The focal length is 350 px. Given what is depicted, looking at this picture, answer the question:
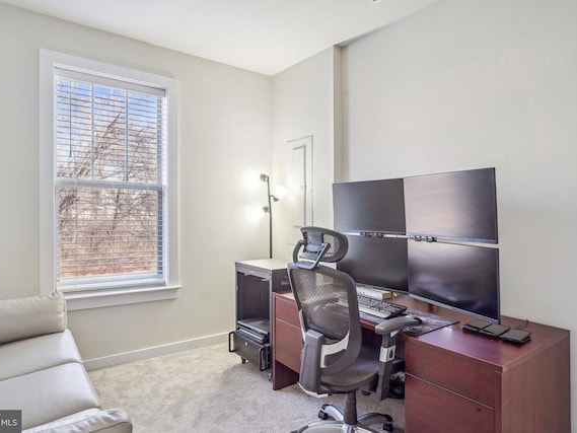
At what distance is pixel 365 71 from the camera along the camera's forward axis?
9.44 feet

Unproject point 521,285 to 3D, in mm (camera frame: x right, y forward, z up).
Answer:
(1295, 1992, -383)

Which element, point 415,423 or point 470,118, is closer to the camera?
point 415,423

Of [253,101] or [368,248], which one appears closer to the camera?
[368,248]

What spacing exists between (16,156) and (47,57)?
0.78 meters

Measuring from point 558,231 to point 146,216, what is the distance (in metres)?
2.93

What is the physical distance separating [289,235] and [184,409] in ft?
5.90

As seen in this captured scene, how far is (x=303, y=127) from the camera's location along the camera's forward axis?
3.36 metres

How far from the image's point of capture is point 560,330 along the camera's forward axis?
1819 mm

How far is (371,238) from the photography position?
2.43 meters

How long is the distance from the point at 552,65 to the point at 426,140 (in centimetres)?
76

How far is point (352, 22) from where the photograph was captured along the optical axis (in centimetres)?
267

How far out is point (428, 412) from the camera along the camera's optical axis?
1601mm

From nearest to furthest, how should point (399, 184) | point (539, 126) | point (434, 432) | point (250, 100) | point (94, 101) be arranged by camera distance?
point (434, 432), point (539, 126), point (399, 184), point (94, 101), point (250, 100)

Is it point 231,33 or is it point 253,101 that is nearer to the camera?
point 231,33

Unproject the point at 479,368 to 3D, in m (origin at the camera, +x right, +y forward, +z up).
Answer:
(0.75, 1.41, -0.60)

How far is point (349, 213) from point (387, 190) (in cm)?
35

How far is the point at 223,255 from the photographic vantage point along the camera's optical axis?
11.4 ft

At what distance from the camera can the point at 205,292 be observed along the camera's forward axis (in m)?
3.35

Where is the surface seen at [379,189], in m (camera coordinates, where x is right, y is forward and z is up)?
(0.62, 2.41, 0.19)

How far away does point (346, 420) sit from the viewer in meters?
1.88

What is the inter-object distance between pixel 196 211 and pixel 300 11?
1886 millimetres

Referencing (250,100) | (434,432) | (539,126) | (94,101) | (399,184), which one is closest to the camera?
(434,432)
